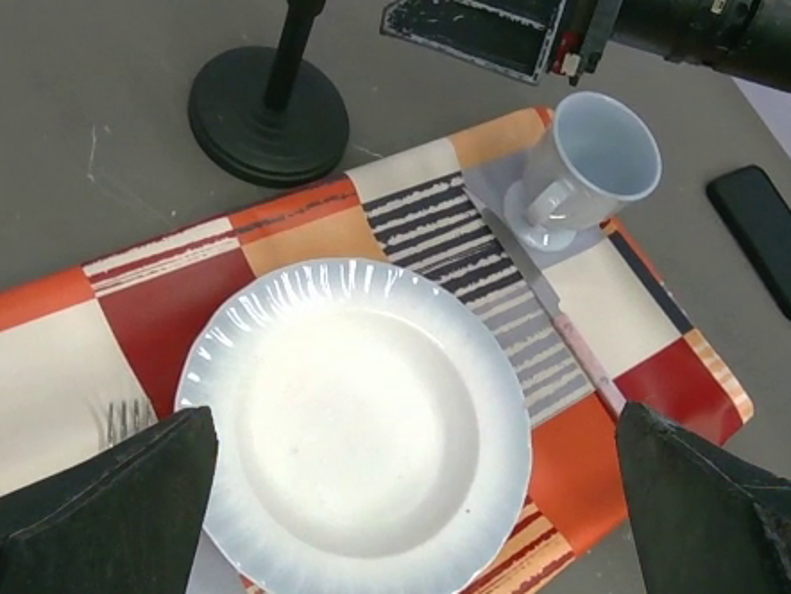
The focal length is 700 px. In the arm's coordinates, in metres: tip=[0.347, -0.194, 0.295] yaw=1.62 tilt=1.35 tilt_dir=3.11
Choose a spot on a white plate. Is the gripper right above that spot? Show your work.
White plate: at (365, 399)
Going straight down, the gripper lands at: (255, 571)
Offset right in the picture ≈ 0.059 m
Offset up in the picture ≈ 0.106 m
Picture right, in the arm's axes = (cos(yaw), sin(yaw)) = (cos(1.62), sin(1.62)) = (-0.049, 0.999)
Picture up, in the arm's axes = (-sin(yaw), cos(yaw)) = (-0.999, -0.049)
Move = offset right × picture right + offset up × picture up = 0.059 × (-0.049, 0.999) + 0.106 × (-0.999, -0.049) = (-0.109, 0.054) m
Goal = tip + move = (0.347, -0.194) + (-0.109, 0.054) = (0.238, -0.140) m
Distance to move = √((-0.109)² + 0.054²) = 0.122 m
Lined up (within 0.02 m)? 0.122 ≥ 0.02, so no
